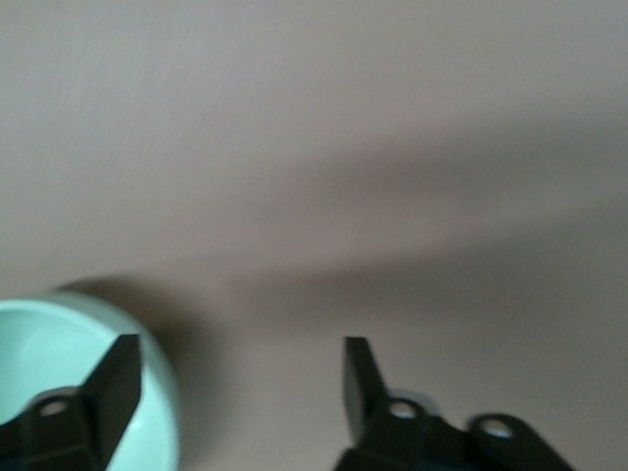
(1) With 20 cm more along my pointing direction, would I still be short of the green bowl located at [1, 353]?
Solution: No.
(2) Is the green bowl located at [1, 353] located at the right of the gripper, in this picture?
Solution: No.
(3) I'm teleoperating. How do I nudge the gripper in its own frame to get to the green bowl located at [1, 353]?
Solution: Left by 14.0 cm, then down by 4.7 cm, then forward by 10.1 cm.
